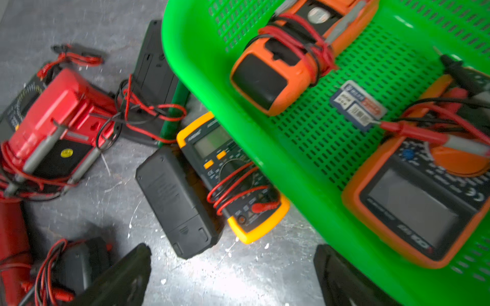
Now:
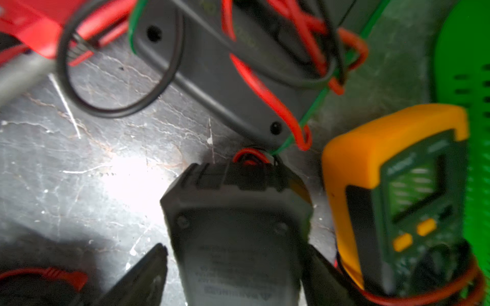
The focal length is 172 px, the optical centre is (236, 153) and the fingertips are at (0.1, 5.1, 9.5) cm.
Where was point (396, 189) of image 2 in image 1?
[199, 145]
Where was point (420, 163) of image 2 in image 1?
[207, 132]
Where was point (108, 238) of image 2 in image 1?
[120, 220]
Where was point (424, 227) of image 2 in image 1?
[220, 155]
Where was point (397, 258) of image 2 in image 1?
[207, 171]
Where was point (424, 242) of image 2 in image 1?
[222, 161]
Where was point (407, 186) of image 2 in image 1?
[208, 142]
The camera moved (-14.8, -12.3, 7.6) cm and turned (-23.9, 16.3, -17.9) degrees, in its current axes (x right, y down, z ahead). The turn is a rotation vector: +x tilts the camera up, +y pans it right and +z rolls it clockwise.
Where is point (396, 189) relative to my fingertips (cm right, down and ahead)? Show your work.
Same point in image 1: (199, 145)
Lens distortion: small
With the camera's turn undone = (199, 145) rotated by (23.9, -16.3, 17.9) degrees = (152, 38)
Shift in x = 152 - 396 = -244 px
Pixels from centre = 152 - 236 = -84 px
Depth = (focal length * move right - pixels from centre * move ahead) / shift = (172 * (-14.8) - (-84) * 7.6) / (-244) = (-2545.6 - (-638.4)) / (-244) = -1907.2 / (-244) = 7.8 cm
Right of the camera = (x - centre x) * depth / focal length = (396 - 236) * 7.8 / 172 = 7.3 cm
Down from the camera = (y - centre y) * depth / focal length = (189 - 153) * 7.8 / 172 = 1.6 cm
From the fingertips = (right, down, depth) - fingertips = (7.3, 1.6, 7.8) - (0.1, 5.1, 9.5) = (7.2, -3.5, -1.7) cm
Between the fingers? no
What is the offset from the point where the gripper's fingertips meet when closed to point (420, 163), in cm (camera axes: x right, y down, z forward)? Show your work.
Same point in image 1: (207, 132)
Lens distortion: small
With the camera's turn undone = (207, 132) rotated by (23.9, -16.3, 17.9) degrees = (166, 24)
Shift in x = 166 - 420 = -254 px
Pixels from centre = 166 - 236 = -70 px
Depth = (focal length * move right - pixels from centre * move ahead) / shift = (172 * (-14.8) - (-70) * 7.6) / (-254) = (-2545.6 - (-532)) / (-254) = -2013.6 / (-254) = 7.9 cm
Right of the camera = (x - centre x) * depth / focal length = (420 - 236) * 7.9 / 172 = 8.5 cm
Down from the camera = (y - centre y) * depth / focal length = (163 - 153) * 7.9 / 172 = 0.5 cm
From the fingertips = (right, down, depth) - fingertips = (8.5, 0.5, 7.9) - (0.1, 5.1, 9.5) = (8.4, -4.6, -1.6) cm
Between the fingers? no
